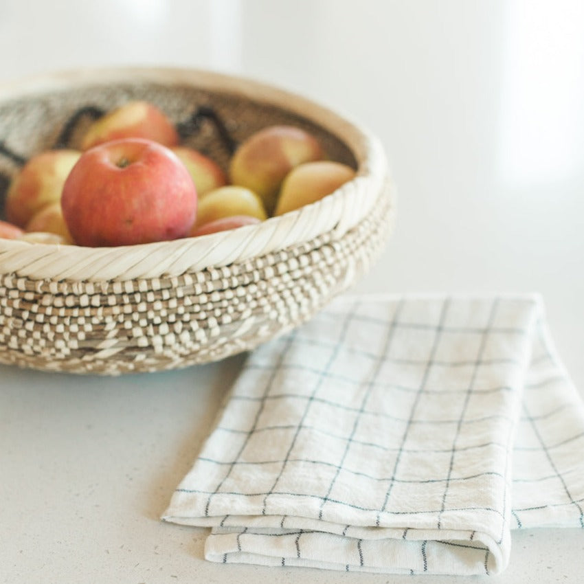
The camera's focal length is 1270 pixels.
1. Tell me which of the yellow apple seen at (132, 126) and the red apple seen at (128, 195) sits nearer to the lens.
The red apple.
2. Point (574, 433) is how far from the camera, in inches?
~27.2 in.
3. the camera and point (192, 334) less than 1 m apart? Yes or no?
Yes.
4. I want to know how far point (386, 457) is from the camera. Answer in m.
~0.681 m.
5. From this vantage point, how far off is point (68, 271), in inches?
~26.0 in.
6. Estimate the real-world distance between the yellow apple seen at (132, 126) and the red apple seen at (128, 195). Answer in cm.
~18.0 cm.
